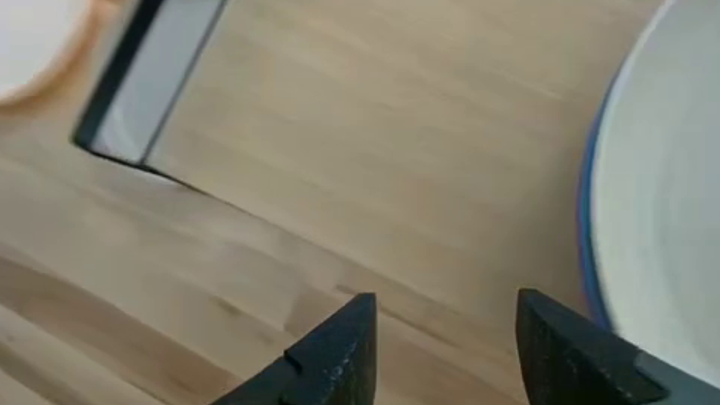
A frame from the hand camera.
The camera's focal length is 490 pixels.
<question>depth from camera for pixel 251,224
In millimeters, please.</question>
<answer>That's 375 mm.</answer>
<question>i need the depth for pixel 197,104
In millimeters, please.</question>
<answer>229 mm from the camera.</answer>
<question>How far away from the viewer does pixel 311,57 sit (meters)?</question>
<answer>About 0.220 m from the camera.</answer>
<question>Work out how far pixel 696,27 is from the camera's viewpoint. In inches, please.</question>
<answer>It's about 5.3 in away.</answer>
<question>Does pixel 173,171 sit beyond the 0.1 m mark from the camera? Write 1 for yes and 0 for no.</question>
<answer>1</answer>
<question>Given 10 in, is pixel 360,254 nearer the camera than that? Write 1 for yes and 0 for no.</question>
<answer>1</answer>
